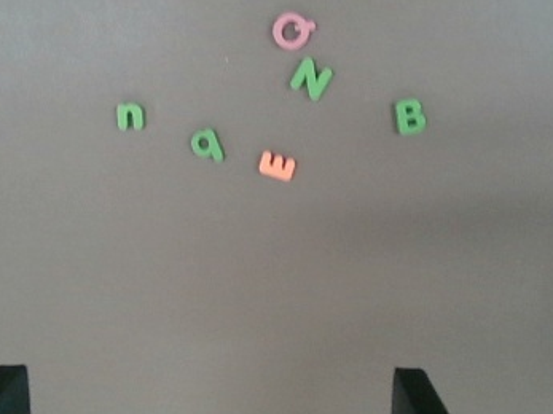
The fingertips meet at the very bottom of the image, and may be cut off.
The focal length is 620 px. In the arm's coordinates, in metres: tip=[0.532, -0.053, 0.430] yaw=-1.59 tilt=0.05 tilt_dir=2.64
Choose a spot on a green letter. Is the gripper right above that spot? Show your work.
Green letter: pixel (305, 75)
Where the gripper would land: (250, 171)
Offset right in the image ≈ 0.053 m
Offset up in the image ≈ 0.090 m
Image right, in the arm's axes = (cos(yaw), sin(yaw)) = (cos(-1.59), sin(-1.59)) = (-0.019, -1.000)
Image up, in the arm's axes = (-sin(yaw), cos(yaw)) = (1.000, -0.019)
Move = offset right × image right + offset up × image up = 0.053 × (-0.019, -1.000) + 0.090 × (1.000, -0.019) = (0.089, -0.055) m
Goal = tip + move = (0.532, -0.053) + (0.089, -0.055) = (0.621, -0.108) m
Length of the move = √(0.089² + (-0.055)²) = 0.105 m
Lined up (within 0.02 m)? 0.105 ≥ 0.02, so no
